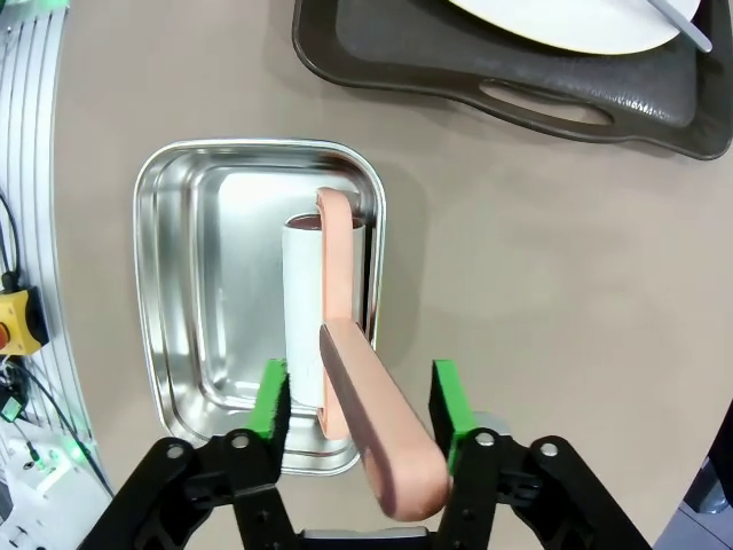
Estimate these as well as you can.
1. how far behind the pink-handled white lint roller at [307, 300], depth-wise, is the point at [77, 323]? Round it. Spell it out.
Two inches.
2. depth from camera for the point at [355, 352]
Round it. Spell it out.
Six inches.
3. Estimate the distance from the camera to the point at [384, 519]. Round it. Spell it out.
Twelve inches.
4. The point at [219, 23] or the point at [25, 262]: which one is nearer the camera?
The point at [219, 23].
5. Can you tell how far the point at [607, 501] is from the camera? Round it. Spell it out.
Three inches.
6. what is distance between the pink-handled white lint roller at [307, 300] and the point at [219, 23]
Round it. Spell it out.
Seven inches.
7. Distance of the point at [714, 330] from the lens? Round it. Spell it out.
Ten inches.
